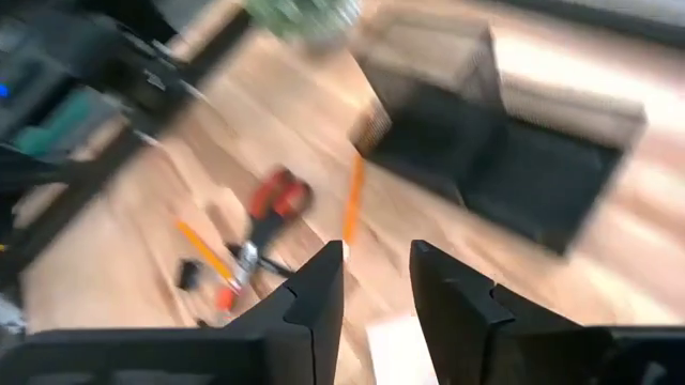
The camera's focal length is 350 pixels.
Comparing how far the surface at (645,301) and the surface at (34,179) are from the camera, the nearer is the surface at (645,301).
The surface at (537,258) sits 261 millimetres from the camera.
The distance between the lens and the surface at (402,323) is 283 millimetres.
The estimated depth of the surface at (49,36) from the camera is 437 millimetres.
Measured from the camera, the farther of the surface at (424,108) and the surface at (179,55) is the surface at (179,55).
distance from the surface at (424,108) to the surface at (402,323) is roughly 182 millimetres
